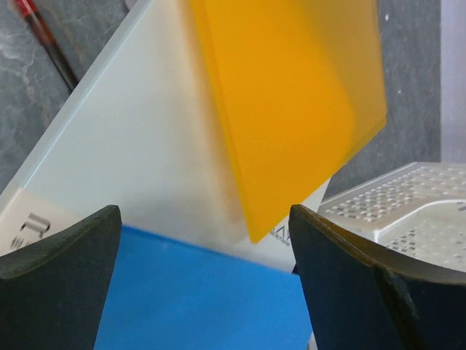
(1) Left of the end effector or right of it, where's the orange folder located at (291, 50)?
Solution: To reach the orange folder located at (291, 50), the hand has to go right.
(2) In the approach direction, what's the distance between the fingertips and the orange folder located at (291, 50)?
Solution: The gripper's remaining advance to be level with the orange folder located at (291, 50) is 0.151 m.
